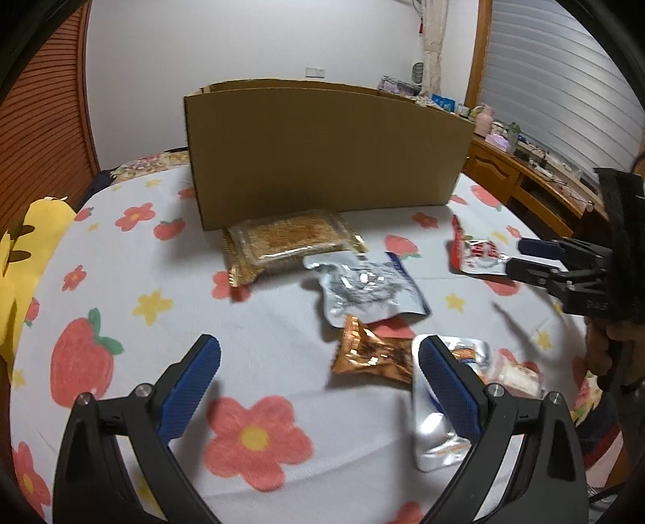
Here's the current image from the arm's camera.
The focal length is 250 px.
- By what amount is pixel (449, 76) deeper than pixel (342, 352)?
- around 125.7 cm
- Is the gap between the camera and pixel (259, 92) smaller than 30 cm? Reply YES or NO.
- YES
- Let me know the depth of pixel (219, 186).
- around 18.2 cm
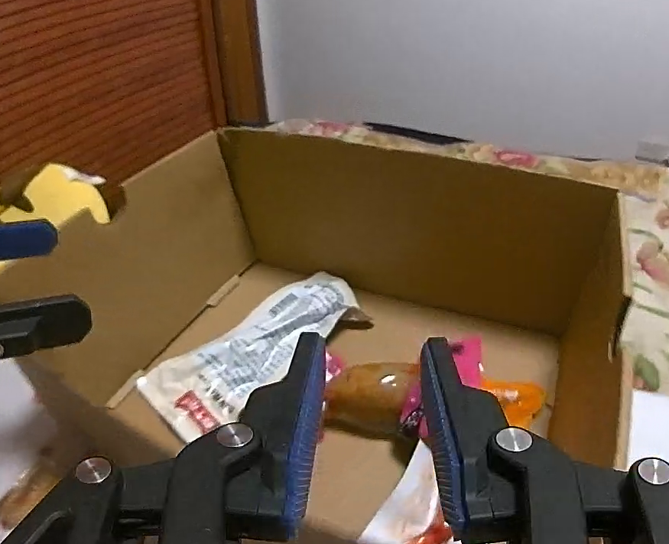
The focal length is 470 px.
- Is the gap between the camera and pixel (631, 123) smaller than 71 cm? Reply YES or NO.
- NO
- Let me know the depth of pixel (380, 16).
- around 179.8 cm
